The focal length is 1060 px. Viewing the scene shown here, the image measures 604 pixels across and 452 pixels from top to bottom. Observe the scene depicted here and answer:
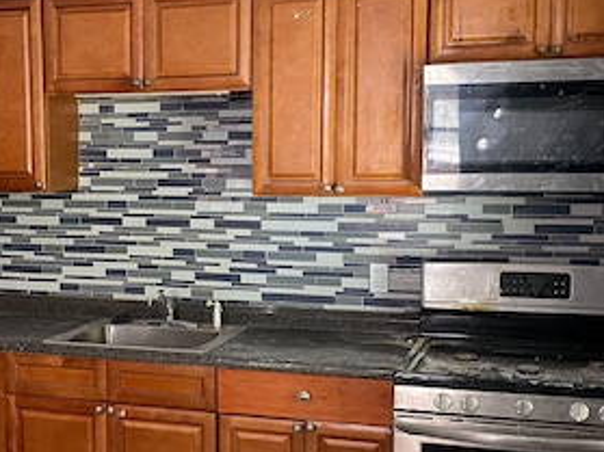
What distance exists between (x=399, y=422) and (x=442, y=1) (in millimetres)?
1352

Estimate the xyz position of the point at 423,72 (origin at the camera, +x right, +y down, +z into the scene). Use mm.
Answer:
(383, -493, 3496)

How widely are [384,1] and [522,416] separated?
142cm

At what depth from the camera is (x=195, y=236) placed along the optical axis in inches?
163

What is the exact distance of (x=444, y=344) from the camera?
365 centimetres

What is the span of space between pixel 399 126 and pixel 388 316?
2.45ft

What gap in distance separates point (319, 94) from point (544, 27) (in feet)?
2.46

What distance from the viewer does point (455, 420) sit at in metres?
3.22

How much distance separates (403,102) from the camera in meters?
3.60

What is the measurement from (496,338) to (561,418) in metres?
0.57

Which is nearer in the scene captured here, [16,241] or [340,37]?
[340,37]

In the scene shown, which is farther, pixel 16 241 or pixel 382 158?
pixel 16 241

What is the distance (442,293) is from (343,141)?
24.7 inches

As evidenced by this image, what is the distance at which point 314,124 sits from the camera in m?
3.68

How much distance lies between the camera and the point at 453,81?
3408 millimetres

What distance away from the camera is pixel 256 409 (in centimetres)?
351

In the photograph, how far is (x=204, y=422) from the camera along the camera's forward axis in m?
3.56

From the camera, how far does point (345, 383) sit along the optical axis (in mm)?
3419

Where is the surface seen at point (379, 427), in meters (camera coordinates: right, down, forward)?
(0.25, 0.64, 3.41)

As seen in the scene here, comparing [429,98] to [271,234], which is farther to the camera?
[271,234]

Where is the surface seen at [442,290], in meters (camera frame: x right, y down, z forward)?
(0.48, 0.23, 3.72)
